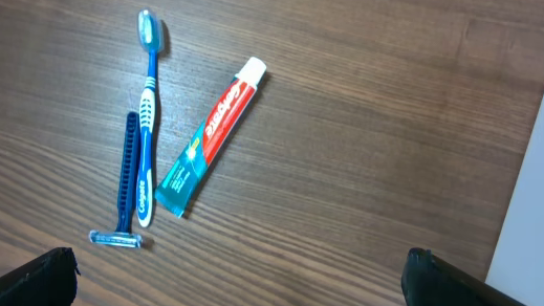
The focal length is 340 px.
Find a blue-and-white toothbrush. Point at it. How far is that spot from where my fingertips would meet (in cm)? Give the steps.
Where the fingertips would meet: pixel (237, 264), depth: about 9.5 cm
Blue-and-white toothbrush: pixel (149, 26), depth: about 29.5 cm
Forward = object depth - fingertip depth = 29.5 - 9.5 = 20.0 cm
Right of the fingertips: about -7.9 cm
Down from the fingertips: about -13.6 cm
Distance = sqrt(forward^2 + right^2 + down^2) = sqrt(20.0^2 + (-7.9)^2 + (-13.6)^2) = 25.4 cm
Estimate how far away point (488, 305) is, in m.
0.063
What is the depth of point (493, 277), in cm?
24.6
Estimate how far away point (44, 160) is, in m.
0.310
